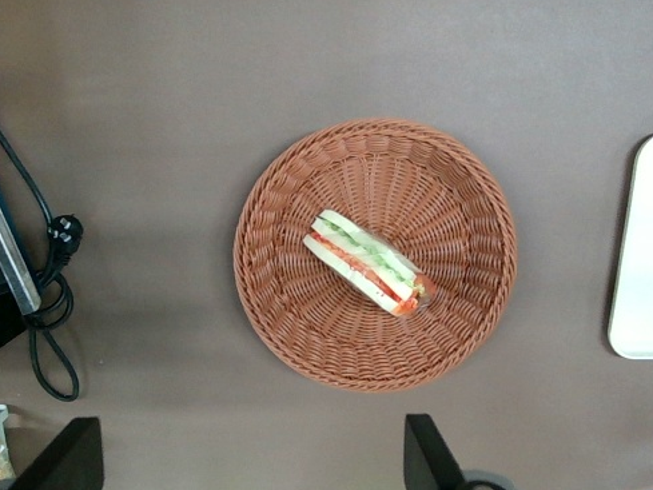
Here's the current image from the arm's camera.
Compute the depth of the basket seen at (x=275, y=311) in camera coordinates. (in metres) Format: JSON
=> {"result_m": 0.577}
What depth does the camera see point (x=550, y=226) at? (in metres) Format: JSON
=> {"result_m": 0.590}
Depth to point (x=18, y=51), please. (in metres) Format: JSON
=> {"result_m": 0.540}
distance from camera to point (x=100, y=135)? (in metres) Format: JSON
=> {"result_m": 0.561}
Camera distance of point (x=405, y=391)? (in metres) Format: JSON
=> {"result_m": 0.638}
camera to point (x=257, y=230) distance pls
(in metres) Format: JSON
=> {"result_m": 0.545}
